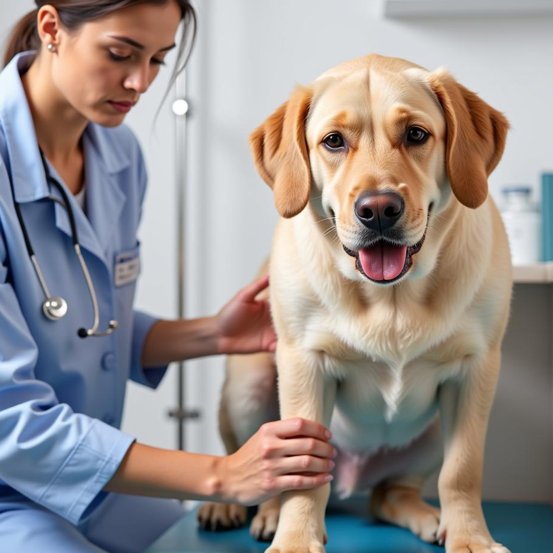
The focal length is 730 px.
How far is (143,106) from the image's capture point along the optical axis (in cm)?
212

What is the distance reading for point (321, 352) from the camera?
1.06 m

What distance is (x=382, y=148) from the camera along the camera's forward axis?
96 cm

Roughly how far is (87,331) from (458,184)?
671 mm

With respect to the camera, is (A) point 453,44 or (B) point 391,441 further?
(A) point 453,44

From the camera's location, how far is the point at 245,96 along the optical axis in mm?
2070

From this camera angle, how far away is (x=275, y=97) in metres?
2.06

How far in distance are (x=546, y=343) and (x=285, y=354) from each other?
730 mm

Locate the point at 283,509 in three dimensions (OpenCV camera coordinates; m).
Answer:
(0.01, 0.33, 1.04)

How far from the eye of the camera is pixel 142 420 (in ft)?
7.16

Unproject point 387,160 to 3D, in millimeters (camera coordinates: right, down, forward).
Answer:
(143, -150, 945)

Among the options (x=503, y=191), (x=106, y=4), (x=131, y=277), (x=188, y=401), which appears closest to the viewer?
(x=106, y=4)

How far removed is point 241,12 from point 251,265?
0.72 m

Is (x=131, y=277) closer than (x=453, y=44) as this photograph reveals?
Yes

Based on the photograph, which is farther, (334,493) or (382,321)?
(334,493)

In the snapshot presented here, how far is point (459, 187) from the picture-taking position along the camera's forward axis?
3.14 ft

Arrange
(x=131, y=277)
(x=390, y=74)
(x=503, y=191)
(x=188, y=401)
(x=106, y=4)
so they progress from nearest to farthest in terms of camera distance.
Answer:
(x=390, y=74), (x=106, y=4), (x=131, y=277), (x=503, y=191), (x=188, y=401)

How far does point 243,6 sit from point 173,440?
127 centimetres

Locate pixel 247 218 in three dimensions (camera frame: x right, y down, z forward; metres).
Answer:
(-0.08, -0.17, 2.09)

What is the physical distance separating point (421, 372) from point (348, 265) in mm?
200

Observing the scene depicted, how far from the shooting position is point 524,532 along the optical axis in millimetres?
1230

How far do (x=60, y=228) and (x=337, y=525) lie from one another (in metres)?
0.69

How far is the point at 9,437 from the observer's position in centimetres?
103
